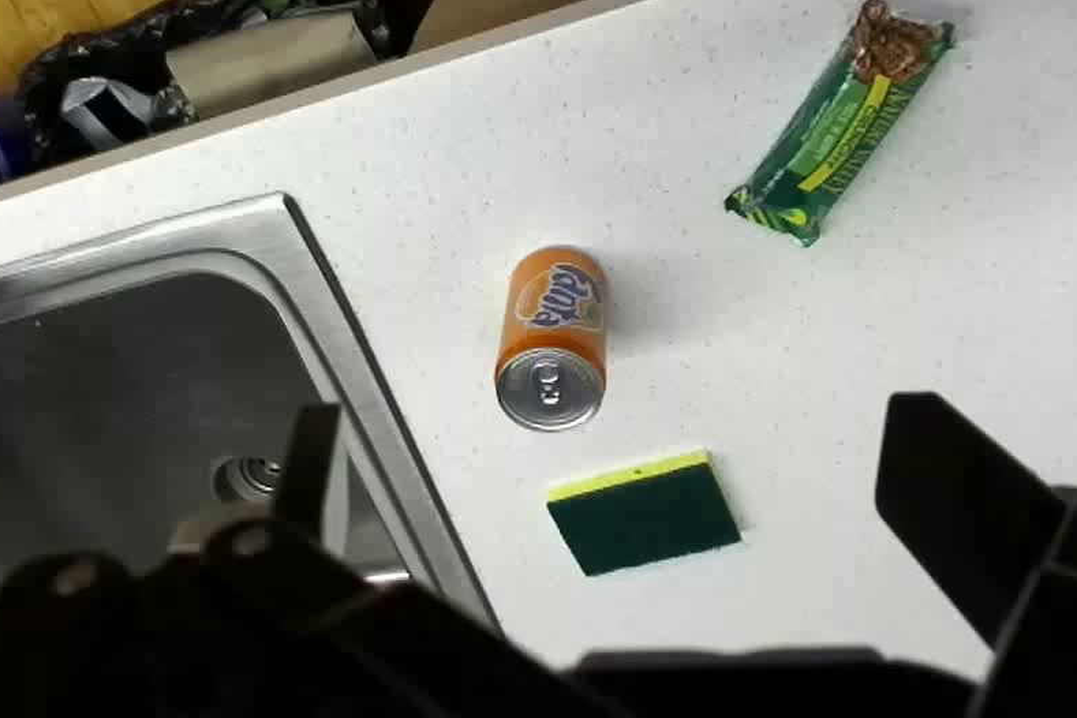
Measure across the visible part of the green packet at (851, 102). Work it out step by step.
Actual span ≈ 12.0 cm
Endpoints: (765, 227), (908, 21)
Span in the image = √((908 − 765)² + (227 − 21)²) = 251 px
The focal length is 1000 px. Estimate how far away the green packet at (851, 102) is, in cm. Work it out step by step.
Distance from the camera = focal length × actual span ÷ span in the image = 1000 × 12.0 ÷ 251 = 47.8 cm
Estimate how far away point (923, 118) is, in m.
0.502
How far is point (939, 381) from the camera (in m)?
0.585
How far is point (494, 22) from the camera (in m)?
0.690
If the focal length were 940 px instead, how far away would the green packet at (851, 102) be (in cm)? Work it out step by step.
Distance from the camera = focal length × actual span ÷ span in the image = 940 × 12.0 ÷ 251 = 44.9 cm
